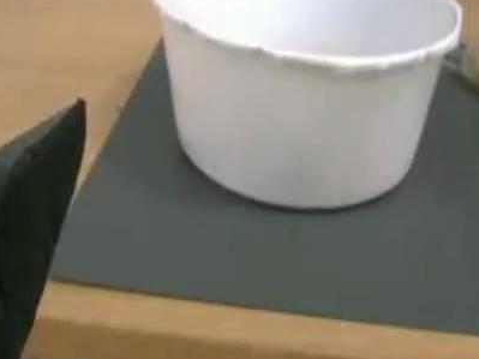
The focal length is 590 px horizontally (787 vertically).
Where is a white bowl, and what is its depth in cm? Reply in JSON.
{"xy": [289, 63], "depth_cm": 33.8}
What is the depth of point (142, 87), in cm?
52.4
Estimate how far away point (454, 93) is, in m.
0.551
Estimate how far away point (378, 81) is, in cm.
34.9
